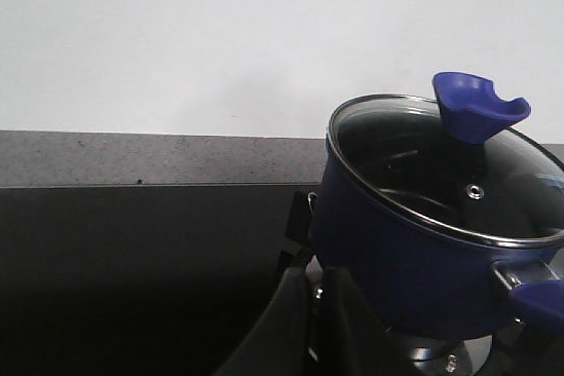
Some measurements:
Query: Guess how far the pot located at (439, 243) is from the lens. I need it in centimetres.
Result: 26.8
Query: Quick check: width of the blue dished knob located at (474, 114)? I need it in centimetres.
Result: 4.5
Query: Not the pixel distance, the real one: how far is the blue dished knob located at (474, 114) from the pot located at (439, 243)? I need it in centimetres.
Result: 7.5
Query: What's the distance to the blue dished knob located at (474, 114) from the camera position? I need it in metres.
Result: 0.283
